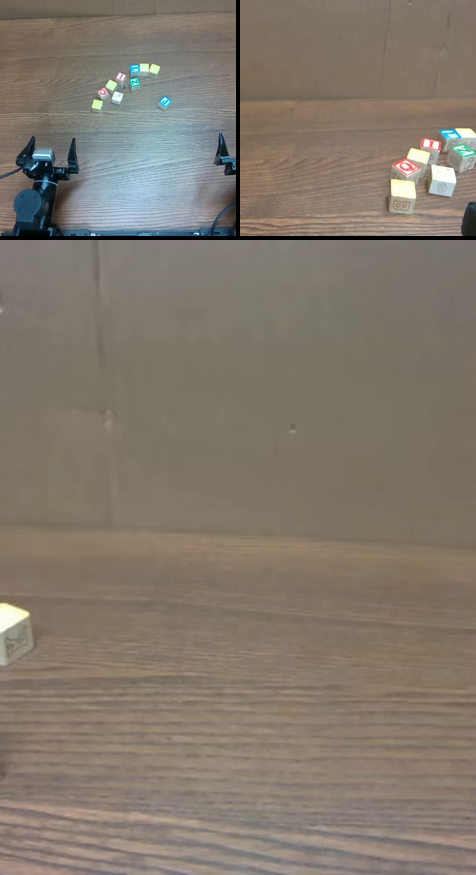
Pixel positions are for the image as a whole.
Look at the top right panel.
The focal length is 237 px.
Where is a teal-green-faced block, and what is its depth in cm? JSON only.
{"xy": [463, 157], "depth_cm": 35.5}
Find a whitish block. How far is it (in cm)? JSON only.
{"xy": [442, 180], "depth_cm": 31.3}
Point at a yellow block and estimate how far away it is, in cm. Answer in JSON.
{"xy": [403, 193], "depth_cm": 29.0}
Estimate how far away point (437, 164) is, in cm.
38.7
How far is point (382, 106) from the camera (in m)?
0.584
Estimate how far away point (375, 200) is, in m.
0.320
